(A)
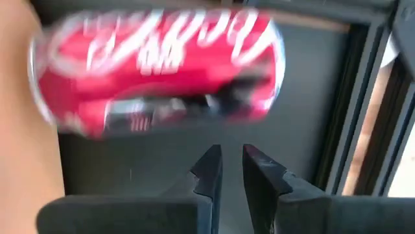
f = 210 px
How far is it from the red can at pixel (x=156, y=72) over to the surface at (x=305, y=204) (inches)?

Somewhere around 3.0 inches.

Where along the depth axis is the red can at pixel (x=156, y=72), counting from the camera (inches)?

Around 3.6 inches.

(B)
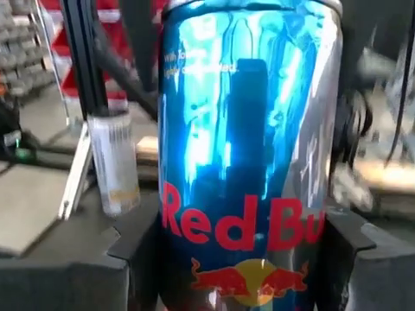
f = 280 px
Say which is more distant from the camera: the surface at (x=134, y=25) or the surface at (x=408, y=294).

That's the surface at (x=134, y=25).

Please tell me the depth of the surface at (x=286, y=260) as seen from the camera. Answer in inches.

About 3.0 inches from the camera.

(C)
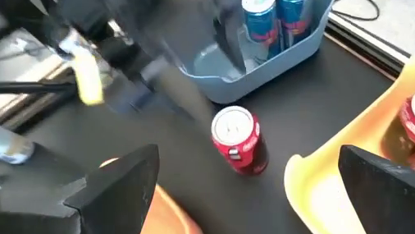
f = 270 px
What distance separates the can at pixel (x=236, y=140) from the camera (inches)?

12.9 inches.

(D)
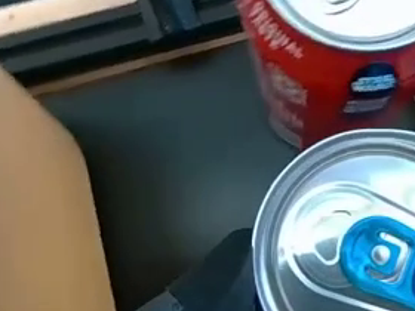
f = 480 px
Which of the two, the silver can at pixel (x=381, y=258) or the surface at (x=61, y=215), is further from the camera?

My answer is the surface at (x=61, y=215).

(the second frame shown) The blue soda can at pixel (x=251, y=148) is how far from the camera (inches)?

Its depth is about 2.8 inches.

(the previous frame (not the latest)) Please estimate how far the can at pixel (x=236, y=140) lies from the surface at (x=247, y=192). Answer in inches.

roughly 5.1 inches

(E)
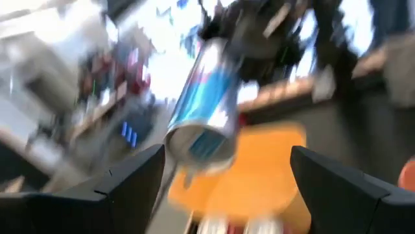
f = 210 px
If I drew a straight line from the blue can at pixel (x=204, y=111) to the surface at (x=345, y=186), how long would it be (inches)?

Close to 3.6 inches.

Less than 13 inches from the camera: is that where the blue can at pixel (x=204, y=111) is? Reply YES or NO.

YES

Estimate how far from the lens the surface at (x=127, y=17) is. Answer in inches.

Depth: 152.1 inches.

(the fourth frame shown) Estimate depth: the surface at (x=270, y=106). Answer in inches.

7.2 inches.

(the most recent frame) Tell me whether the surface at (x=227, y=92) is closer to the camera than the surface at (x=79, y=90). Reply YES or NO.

YES

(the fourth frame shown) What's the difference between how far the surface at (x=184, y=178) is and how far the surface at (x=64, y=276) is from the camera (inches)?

Looks like 2.7 inches.

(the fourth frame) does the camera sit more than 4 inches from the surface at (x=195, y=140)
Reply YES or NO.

YES

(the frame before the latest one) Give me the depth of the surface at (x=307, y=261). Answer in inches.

3.5 inches.

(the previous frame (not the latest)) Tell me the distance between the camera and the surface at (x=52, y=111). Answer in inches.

It's 10.0 inches away.

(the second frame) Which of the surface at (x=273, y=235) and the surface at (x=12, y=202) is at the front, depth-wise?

The surface at (x=273, y=235), it seems.

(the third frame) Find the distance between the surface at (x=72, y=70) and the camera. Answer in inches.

The surface at (x=72, y=70) sits about 25.6 inches away.

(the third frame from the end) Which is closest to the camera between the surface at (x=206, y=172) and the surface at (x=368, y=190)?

The surface at (x=368, y=190) is in front.

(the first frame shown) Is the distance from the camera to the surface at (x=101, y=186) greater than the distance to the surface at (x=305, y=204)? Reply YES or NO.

YES

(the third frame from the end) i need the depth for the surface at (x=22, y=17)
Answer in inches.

Maybe 33.1 inches.

